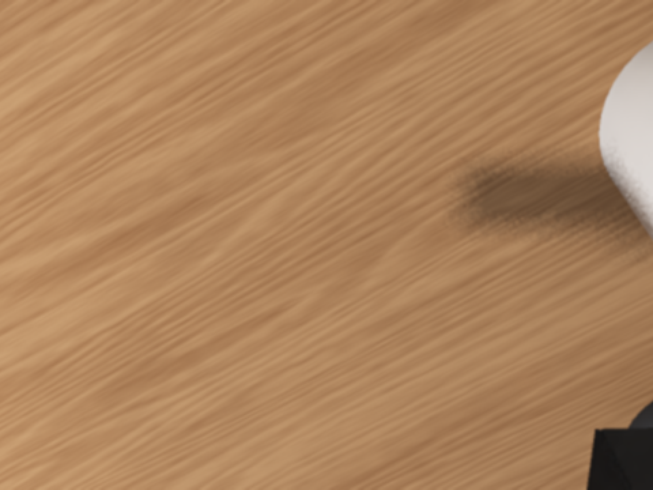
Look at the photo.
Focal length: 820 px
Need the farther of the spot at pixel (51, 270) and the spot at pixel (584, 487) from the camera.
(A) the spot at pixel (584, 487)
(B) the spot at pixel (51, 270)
A
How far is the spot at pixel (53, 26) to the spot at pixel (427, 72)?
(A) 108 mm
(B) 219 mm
A
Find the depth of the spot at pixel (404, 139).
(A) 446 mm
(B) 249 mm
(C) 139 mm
B
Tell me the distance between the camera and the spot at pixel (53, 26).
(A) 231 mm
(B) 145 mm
A
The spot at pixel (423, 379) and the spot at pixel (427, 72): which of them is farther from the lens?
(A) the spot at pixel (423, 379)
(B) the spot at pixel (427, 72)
A
